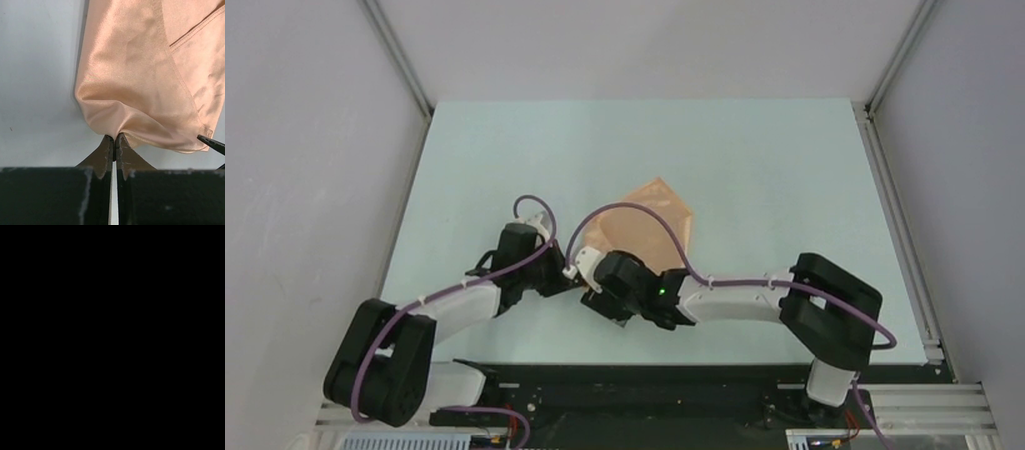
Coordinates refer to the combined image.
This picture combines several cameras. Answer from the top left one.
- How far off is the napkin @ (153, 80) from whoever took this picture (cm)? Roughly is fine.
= 18
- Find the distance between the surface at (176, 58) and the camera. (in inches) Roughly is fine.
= 8
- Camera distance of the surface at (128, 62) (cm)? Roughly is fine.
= 16
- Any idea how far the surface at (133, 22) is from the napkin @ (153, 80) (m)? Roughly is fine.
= 0.06
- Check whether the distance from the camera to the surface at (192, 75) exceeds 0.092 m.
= Yep.
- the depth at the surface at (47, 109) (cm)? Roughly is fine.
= 13
